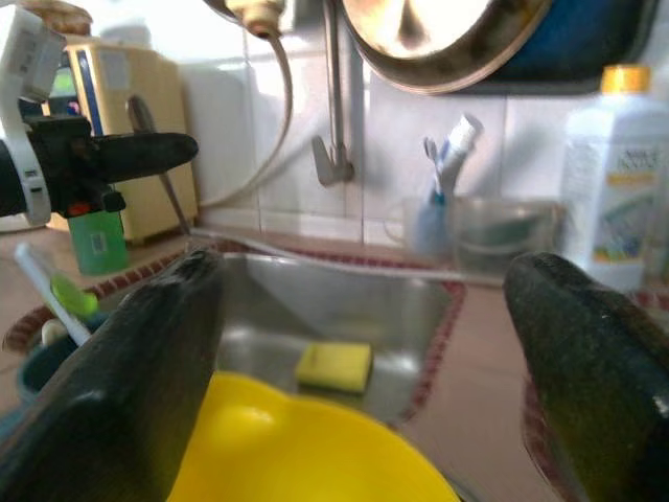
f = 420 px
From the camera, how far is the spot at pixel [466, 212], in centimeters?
46.6
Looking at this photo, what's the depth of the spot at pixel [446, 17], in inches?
17.4
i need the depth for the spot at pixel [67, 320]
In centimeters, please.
20.9
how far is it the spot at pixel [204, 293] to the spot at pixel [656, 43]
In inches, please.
22.1
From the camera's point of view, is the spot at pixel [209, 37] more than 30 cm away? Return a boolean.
True
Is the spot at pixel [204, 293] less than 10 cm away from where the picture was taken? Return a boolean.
True
